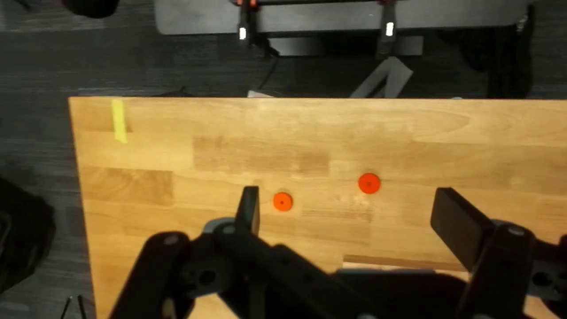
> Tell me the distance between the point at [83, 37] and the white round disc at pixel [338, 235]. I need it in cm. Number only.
not found
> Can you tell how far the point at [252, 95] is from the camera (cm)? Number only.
102.1
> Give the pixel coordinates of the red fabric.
not visible
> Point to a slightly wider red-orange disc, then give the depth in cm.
[369, 183], 57.5 centimeters
